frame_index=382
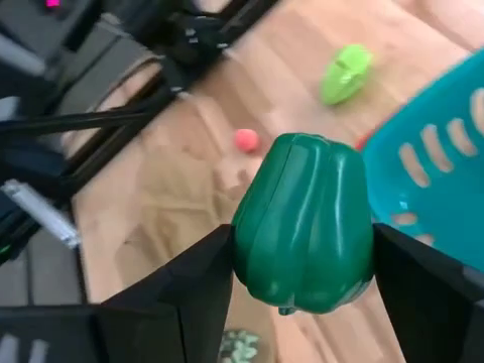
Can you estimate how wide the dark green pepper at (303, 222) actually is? around 4.3 centimeters
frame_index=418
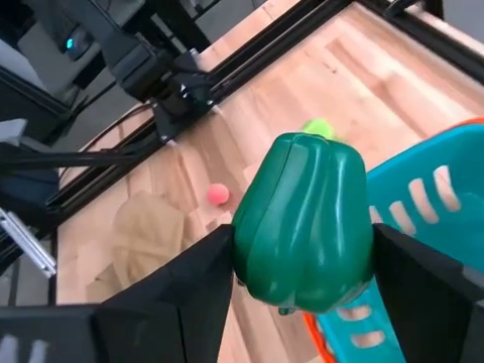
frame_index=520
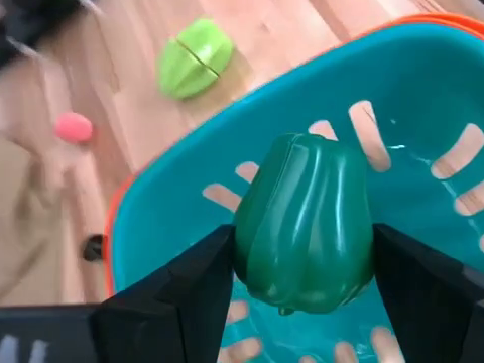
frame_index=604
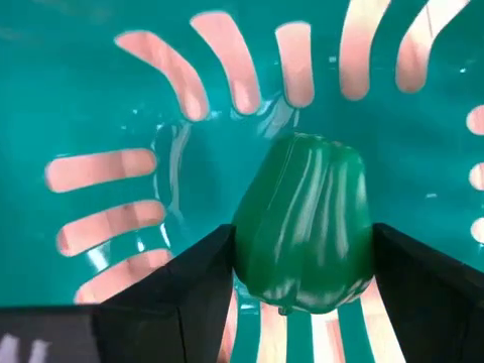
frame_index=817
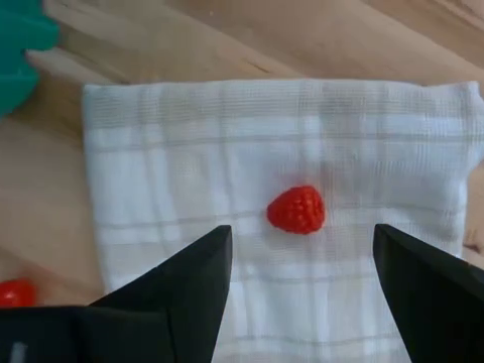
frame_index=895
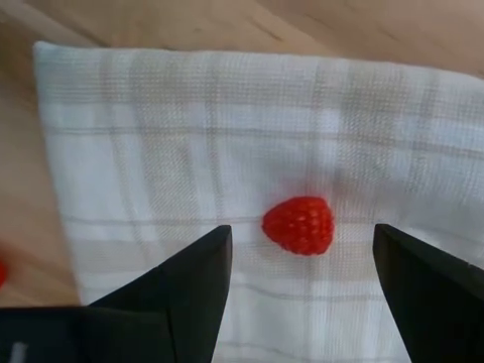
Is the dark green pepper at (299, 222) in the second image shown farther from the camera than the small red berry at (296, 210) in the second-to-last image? nope
